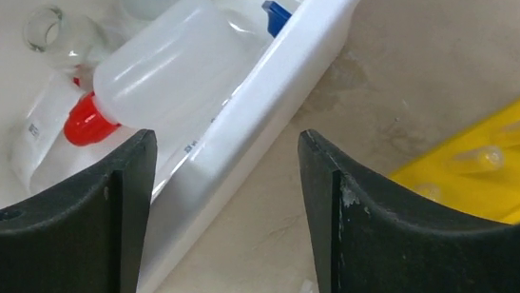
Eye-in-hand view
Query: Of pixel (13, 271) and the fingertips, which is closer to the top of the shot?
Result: the fingertips
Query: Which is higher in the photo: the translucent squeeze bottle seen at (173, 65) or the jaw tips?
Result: the translucent squeeze bottle seen at (173, 65)
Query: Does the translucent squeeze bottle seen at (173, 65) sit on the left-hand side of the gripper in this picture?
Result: yes
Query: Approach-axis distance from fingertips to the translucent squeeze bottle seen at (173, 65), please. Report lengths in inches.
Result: roughly 4.4 in
